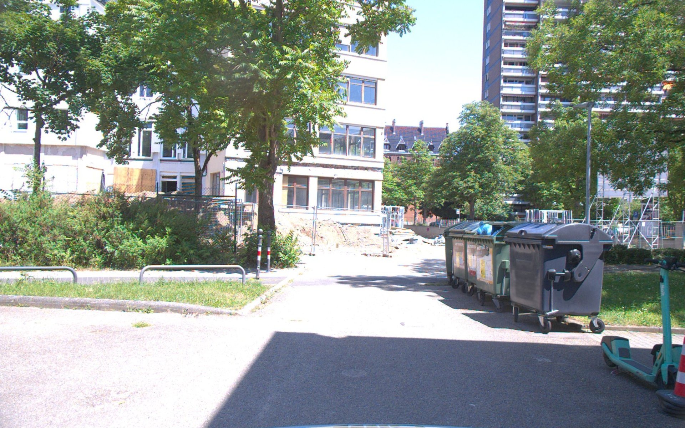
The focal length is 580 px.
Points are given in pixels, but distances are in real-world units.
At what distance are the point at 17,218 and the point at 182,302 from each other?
701cm

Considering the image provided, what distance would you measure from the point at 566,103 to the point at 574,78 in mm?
797

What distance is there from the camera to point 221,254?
16307 millimetres

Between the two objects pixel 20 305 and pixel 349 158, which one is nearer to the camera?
pixel 20 305

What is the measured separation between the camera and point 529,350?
23.1 feet

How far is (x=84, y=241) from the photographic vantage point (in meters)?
14.1

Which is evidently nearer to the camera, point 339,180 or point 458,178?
point 339,180

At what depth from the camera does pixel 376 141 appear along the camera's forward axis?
4777cm

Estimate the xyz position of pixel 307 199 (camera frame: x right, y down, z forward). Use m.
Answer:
(-3.22, -0.83, 45.23)

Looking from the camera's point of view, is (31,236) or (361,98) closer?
(31,236)

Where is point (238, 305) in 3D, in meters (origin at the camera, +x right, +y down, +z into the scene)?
(-1.74, 1.44, 9.15)

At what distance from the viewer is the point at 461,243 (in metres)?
12.7

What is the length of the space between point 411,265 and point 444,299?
9.90 m

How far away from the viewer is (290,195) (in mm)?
49658

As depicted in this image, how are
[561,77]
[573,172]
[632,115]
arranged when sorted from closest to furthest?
[561,77]
[632,115]
[573,172]

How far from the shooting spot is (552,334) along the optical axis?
303 inches

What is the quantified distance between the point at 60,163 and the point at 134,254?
35.0 metres

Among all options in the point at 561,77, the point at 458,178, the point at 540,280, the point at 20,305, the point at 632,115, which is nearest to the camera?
the point at 540,280

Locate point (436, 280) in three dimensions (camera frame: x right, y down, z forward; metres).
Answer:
(2.46, 1.85, 16.10)

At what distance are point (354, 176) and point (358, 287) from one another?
3373 cm

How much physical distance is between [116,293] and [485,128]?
49.3m

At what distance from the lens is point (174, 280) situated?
43.0 feet

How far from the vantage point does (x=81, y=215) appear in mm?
14478
